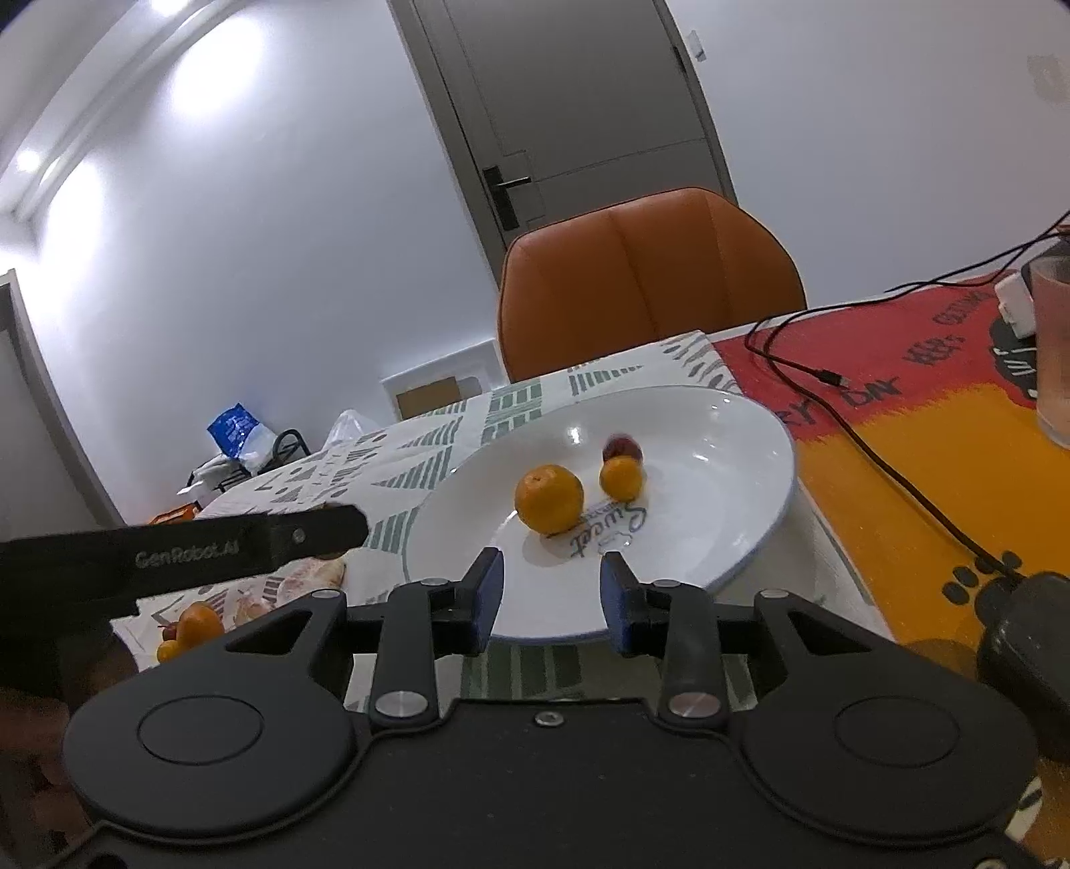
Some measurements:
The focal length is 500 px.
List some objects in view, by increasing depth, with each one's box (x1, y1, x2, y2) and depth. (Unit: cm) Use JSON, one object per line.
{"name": "white plate", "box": [405, 386, 795, 643], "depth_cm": 25.9}
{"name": "orange fruit", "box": [177, 602, 225, 650], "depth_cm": 26.0}
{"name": "orange fruit", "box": [514, 465, 584, 535], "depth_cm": 26.5}
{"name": "orange fruit", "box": [599, 455, 643, 502], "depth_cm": 26.9}
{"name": "dark red fruit", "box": [602, 434, 643, 464], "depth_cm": 29.3}
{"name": "brown leather chair", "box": [498, 188, 805, 382], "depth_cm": 74.2}
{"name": "gray door", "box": [411, 0, 728, 271], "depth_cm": 139.8}
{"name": "white plastic bag", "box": [324, 409, 381, 447], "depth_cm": 171.5}
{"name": "blue plastic package", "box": [207, 403, 276, 474], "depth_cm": 176.5}

